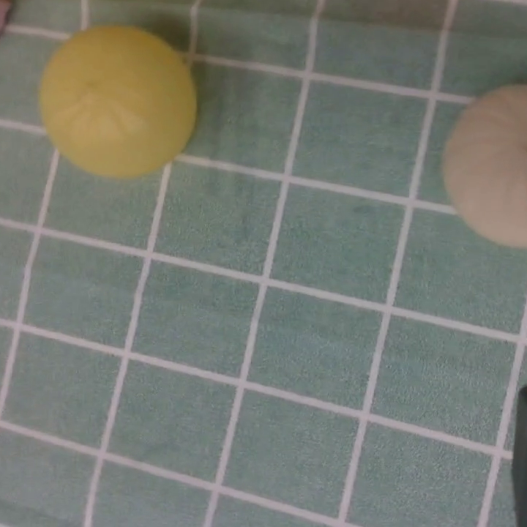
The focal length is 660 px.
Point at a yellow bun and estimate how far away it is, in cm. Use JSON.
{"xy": [116, 83], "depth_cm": 22.2}
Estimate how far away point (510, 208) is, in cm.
20.0
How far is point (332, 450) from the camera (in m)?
0.24
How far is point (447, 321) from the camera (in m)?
0.23
